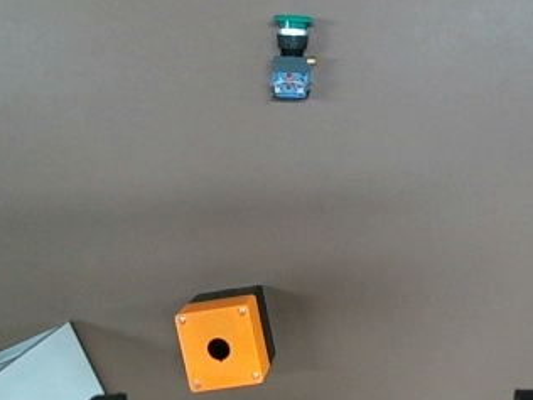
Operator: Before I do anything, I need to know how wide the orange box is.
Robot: About 8.6 centimeters
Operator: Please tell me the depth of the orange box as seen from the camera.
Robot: About 61.2 centimeters
